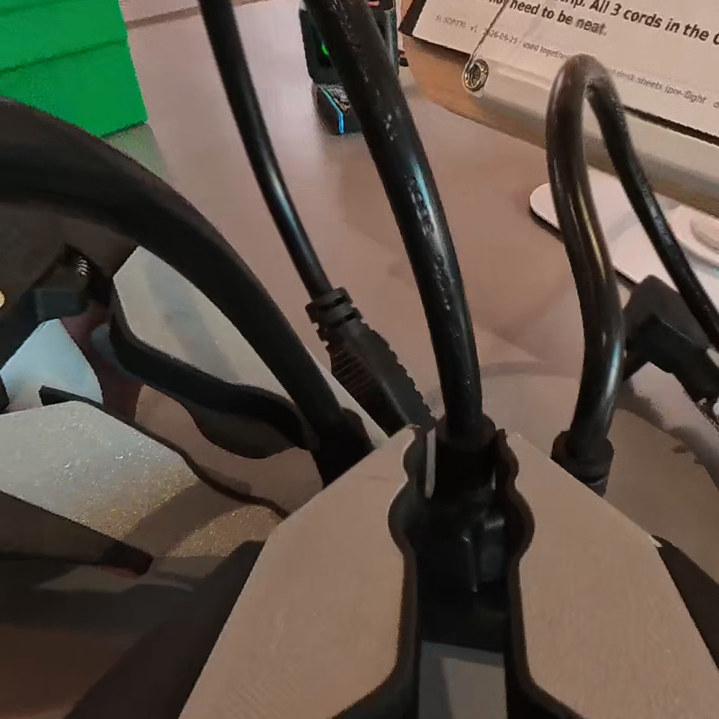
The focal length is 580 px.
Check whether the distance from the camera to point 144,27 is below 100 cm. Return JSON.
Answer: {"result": true}
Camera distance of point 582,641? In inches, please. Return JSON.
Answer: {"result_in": 3}
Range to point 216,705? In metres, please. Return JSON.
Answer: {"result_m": 0.07}
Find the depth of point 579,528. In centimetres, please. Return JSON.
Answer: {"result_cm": 9}
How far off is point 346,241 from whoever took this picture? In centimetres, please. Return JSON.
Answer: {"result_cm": 37}
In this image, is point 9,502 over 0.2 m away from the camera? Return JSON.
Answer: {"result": false}
